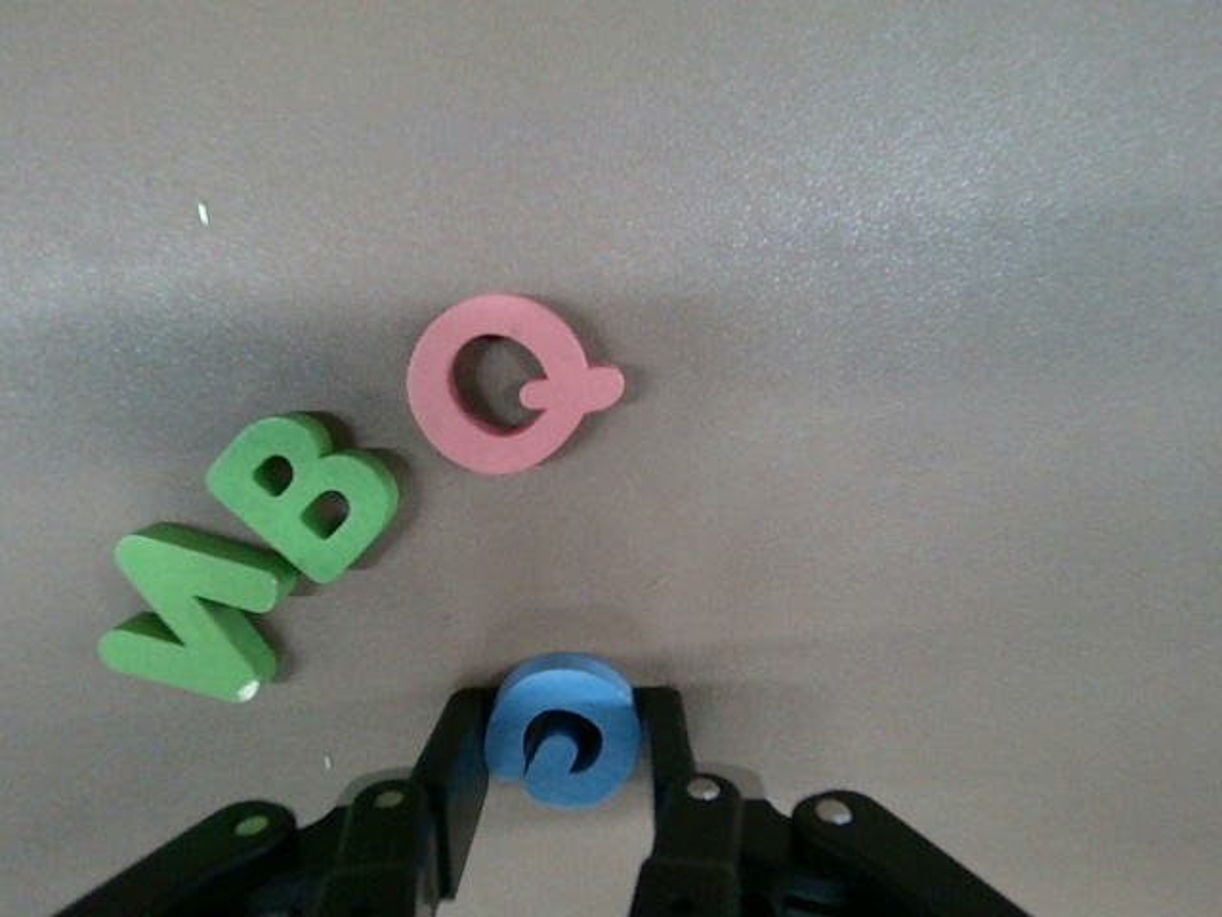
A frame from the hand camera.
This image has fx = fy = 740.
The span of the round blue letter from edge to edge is 0.031 m.
